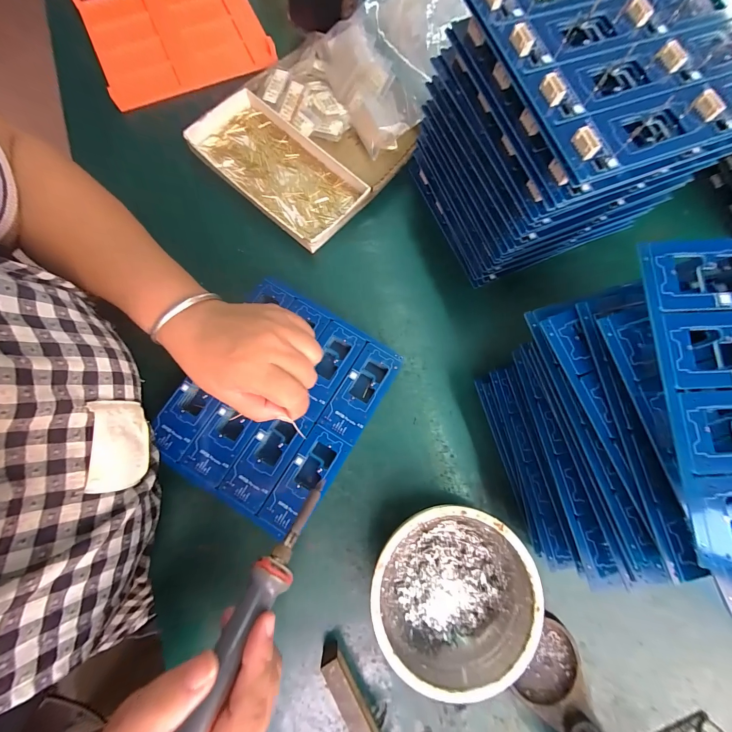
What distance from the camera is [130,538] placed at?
8.35 inches

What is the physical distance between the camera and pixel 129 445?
8.61 inches

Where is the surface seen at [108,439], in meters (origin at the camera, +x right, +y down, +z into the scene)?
(-0.168, 0.048, 0.206)

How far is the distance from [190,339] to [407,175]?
304 mm

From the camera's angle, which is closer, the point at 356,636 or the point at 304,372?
the point at 304,372

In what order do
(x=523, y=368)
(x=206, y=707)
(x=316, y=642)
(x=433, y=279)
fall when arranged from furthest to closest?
(x=433, y=279) → (x=316, y=642) → (x=523, y=368) → (x=206, y=707)

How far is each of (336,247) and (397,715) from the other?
42.9cm

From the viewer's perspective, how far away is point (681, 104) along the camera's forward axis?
0.635 feet

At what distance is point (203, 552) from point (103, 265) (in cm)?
24.8

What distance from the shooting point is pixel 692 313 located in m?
0.164

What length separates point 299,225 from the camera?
0.340 m

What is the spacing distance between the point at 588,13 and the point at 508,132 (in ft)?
0.278

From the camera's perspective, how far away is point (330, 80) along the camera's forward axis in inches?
14.39

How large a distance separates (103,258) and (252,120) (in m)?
0.252

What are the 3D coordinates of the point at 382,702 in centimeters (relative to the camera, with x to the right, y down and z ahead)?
(1.3, 27.8, 26.1)

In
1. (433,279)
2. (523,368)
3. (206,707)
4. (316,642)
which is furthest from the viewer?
(433,279)

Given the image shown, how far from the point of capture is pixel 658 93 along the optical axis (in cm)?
19.7

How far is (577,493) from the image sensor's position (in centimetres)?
21.8

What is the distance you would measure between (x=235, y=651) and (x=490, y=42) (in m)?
0.409

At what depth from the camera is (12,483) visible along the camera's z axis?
170 mm

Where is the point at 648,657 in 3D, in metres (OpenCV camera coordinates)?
(0.245, 0.253, 0.273)

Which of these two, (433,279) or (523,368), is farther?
(433,279)
